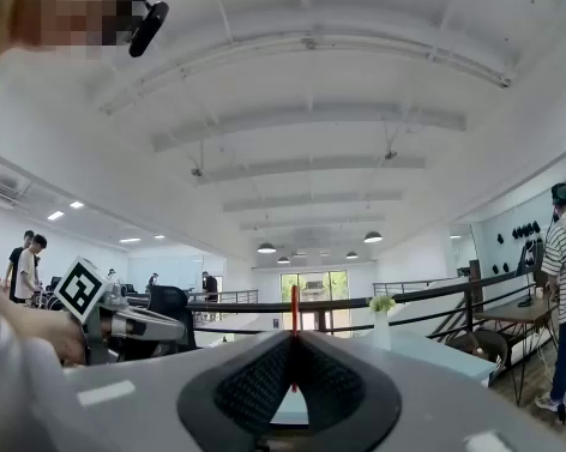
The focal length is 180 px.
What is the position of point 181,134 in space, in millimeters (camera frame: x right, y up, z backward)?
(-1819, 1647, -2888)

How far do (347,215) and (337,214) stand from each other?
1.165 ft

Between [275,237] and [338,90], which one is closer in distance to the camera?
[338,90]

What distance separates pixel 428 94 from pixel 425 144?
1323mm

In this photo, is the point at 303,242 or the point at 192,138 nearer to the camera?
the point at 192,138

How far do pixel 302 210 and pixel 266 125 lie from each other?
10.848 ft

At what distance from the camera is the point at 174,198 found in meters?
3.894

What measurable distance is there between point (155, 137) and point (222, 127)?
132.0 cm

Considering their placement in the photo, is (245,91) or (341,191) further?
(341,191)

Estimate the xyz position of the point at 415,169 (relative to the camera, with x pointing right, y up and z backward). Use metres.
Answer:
(3.253, 1.473, -3.756)

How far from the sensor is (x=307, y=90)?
229.7 centimetres

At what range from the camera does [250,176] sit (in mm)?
4158

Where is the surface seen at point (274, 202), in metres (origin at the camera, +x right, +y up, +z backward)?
(-0.269, 0.713, -5.327)

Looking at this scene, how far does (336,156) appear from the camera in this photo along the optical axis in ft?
12.539

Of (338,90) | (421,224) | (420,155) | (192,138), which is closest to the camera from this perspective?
(338,90)

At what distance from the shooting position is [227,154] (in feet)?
11.570

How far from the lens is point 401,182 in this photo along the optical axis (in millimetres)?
4339

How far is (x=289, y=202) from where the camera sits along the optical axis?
528.6 cm

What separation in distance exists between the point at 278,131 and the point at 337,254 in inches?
217.79

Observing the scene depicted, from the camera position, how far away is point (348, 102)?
246.7 centimetres

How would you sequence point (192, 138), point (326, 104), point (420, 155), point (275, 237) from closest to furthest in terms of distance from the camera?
1. point (326, 104)
2. point (192, 138)
3. point (420, 155)
4. point (275, 237)

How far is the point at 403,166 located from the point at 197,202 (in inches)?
205.52

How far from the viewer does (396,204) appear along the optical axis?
511.0cm
